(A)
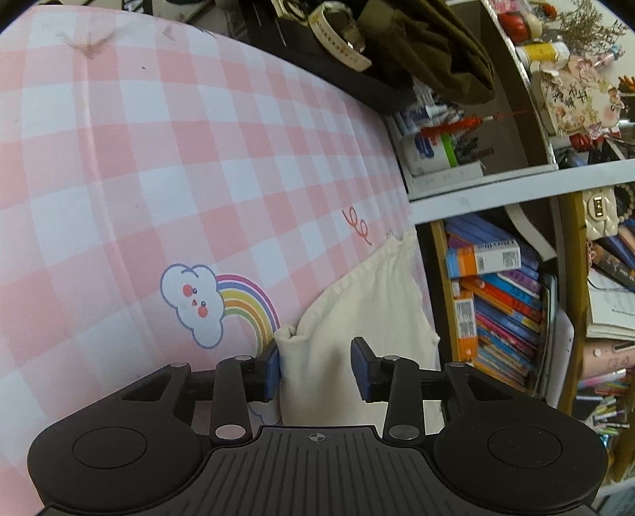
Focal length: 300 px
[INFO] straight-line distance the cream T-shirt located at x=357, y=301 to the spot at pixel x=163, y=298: 15.3 cm.
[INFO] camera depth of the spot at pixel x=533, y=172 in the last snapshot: 39.8 cm.
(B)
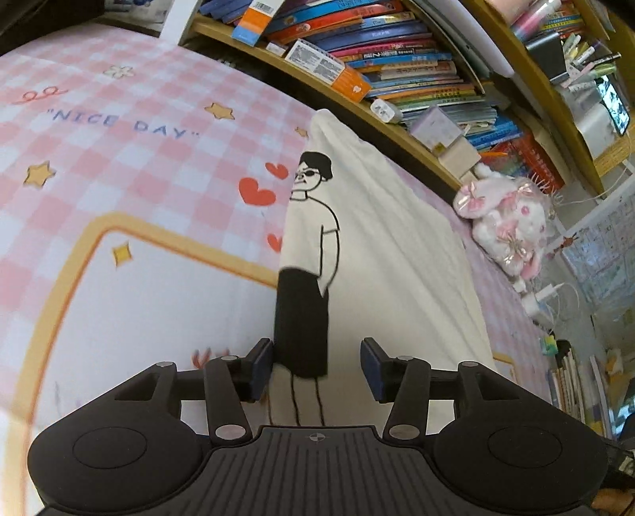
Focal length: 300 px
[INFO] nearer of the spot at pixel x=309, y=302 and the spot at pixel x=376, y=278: The spot at pixel x=309, y=302.
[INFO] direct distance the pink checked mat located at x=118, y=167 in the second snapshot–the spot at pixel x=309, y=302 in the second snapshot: 16.3 cm.
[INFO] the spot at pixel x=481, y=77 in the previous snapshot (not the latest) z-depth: 28.1 cm.
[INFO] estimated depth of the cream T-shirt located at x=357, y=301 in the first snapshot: 23.1 cm.
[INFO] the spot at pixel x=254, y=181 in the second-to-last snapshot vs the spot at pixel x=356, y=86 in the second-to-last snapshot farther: The spot at pixel x=356, y=86 in the second-to-last snapshot.
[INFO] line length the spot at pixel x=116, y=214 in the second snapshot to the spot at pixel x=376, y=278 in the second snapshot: 17.4 cm.
